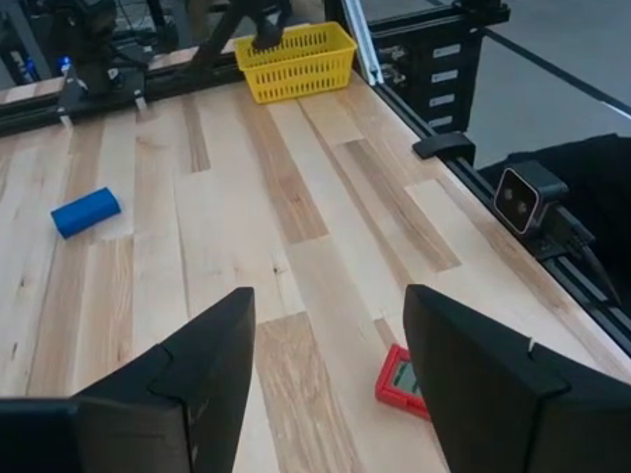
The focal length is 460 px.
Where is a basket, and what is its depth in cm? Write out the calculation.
Location: (298, 69)
Edge pixels: (244, 72), (354, 50)
Apparent size = sqrt((354 - 244)^2 + (72 - 50)^2) = 112 px
Physical size: about 14.6 cm
Distance = focal length * physical size / apparent size = 460 * 14.6 / 112 = 60.0 cm
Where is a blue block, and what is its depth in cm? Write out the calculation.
Location: (84, 213)
Edge pixels: (56, 226), (115, 197)
Apparent size = sqrt((115 - 56)^2 + (226 - 197)^2) = 66 px
Physical size: about 6.2 cm
Distance = focal length * physical size / apparent size = 460 * 6.2 / 66 = 43.2 cm
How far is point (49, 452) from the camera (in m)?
0.035
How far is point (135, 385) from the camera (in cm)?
6.0
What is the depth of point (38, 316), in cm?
37.8
